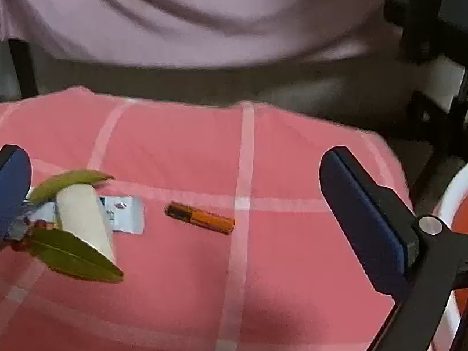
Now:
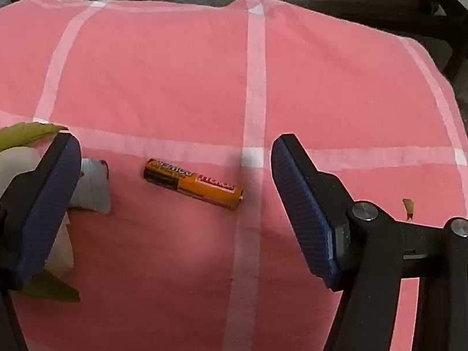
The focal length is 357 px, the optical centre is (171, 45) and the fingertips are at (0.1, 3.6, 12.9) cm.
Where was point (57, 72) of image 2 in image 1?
[103, 143]
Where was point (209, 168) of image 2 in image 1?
[212, 208]
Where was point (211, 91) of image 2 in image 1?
[214, 161]
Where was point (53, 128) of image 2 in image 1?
[103, 175]
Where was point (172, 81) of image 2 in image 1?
[188, 154]
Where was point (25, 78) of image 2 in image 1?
[78, 145]
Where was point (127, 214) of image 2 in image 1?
[155, 235]
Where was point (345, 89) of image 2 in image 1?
[311, 163]
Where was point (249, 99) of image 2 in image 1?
[241, 167]
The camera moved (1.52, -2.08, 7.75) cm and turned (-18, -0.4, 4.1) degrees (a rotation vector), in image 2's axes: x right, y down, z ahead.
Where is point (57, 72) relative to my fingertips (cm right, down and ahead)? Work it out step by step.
In image 1: (103, 143)
Lens distortion: small
Corrected for the turn = (103, 143) rotated by (18, 0.4, -4.1) degrees = (111, 33)
Disparity in x = 111 - 57 = 54 px
Pixels from centre = 111 - 171 = -60 px
Depth = (focal length * move right - pixels from centre * move ahead) / disparity = (357 * 1.52 - (-60) * 7.75) / 54 = (542.64 - (-465)) / 54 = 1007.64 / 54 = 18.7 cm
Right of the camera ≈ -6.2 cm
Down from the camera ≈ 1.5 cm
From the fingertips = (right, down, depth) - fingertips = (-6.2, 1.5, 18.7) - (0.1, 3.6, 12.9) = (-6.3, -2.1, 5.8) cm
Between the fingers? no
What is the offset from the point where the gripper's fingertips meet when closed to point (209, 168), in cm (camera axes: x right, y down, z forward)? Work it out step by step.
In image 1: (212, 208)
Lens distortion: too large to triangulate
Depth by eye ≈ 14.0 cm
Right of the camera ≈ 1.6 cm
Down from the camera ≈ 5.0 cm
From the fingertips = (right, down, depth) - fingertips = (1.6, 5.0, 14.0) - (0.1, 3.6, 12.9) = (1.5, 1.4, 1.1) cm
Between the fingers? maybe
